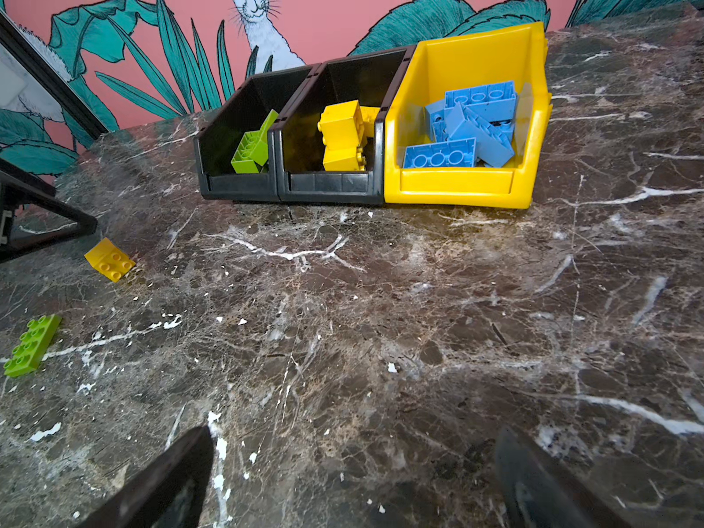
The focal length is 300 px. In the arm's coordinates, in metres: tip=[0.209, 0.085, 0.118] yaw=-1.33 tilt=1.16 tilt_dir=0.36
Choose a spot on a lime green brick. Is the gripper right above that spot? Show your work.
Lime green brick: at (31, 346)
Spot straight below the gripper: (398, 481)
Error right in the image: about -0.389 m
Error up in the image: about 0.130 m
Image right, in the arm's axes = (cos(yaw), sin(yaw)) = (cos(-1.33), sin(-1.33)) = (0.238, -0.971)
Image up, in the arm's axes = (-sin(yaw), cos(yaw)) = (0.971, 0.238)
Move = error right * image right + error up * image up = -0.389 * (0.238, -0.971) + 0.130 * (0.971, 0.238) = (0.034, 0.409) m
New position = tip + move = (0.209, 0.085) + (0.034, 0.409) = (0.243, 0.494) m
Length of the move = sqrt(0.034^2 + 0.409^2) = 0.410 m
Lined up (within 0.02 m)? 0.410 >= 0.02, so no
